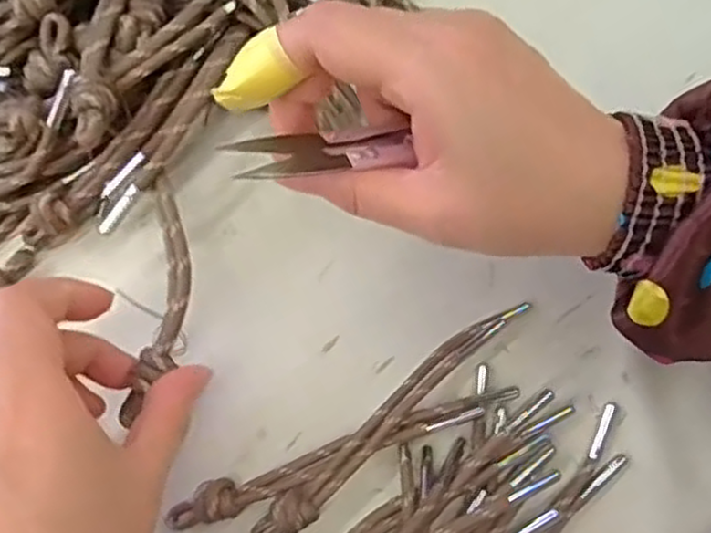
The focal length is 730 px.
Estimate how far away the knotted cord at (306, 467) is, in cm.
29.3
